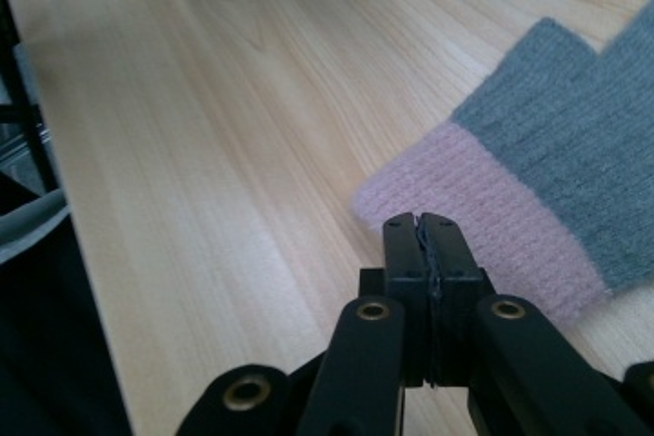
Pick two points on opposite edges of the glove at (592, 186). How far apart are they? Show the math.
Physical size ≈ 10.3 cm
Edges: (520, 40), (638, 280)
Size in pixels = √((638 - 520)² + (280 - 40)²) = 267 px
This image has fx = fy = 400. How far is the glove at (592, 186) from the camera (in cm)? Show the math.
Distance = focal length · physical size / size in pixels = 400 · 10.3 / 267 = 15.4 cm
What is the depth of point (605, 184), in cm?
13.9
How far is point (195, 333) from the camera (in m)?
0.159
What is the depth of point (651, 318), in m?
0.128
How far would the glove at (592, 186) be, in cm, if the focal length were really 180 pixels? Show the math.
Distance = focal length · physical size / size in pixels = 180 · 10.3 / 267 = 6.9 cm
